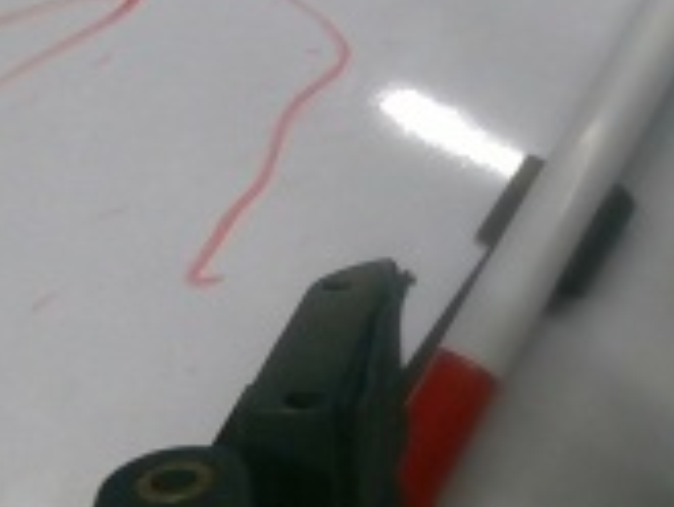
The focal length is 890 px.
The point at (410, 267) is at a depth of 136mm.
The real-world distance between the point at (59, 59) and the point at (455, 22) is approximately 74mm.
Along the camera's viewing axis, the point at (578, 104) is 138mm out.
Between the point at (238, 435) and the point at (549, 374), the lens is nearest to the point at (238, 435).
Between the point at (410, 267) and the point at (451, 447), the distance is 29mm.
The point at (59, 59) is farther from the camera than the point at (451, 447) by 54mm.
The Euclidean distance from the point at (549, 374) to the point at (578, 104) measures 43mm.
